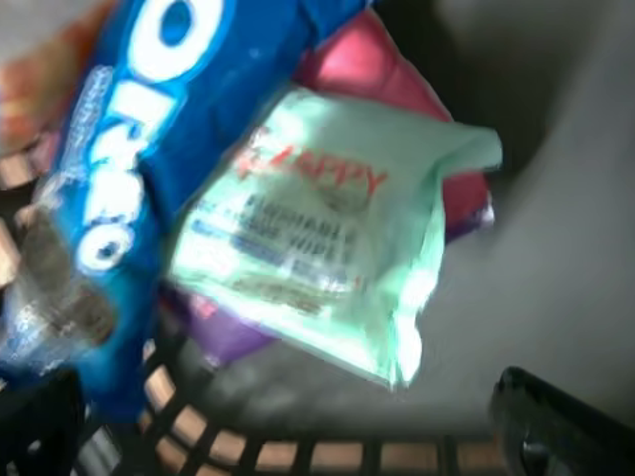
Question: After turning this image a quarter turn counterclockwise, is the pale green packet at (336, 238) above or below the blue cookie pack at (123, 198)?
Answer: above

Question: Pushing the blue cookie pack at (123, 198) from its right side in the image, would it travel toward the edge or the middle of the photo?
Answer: the edge

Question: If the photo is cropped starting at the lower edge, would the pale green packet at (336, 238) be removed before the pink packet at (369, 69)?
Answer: yes

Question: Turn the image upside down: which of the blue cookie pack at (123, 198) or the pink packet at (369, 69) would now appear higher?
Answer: the blue cookie pack

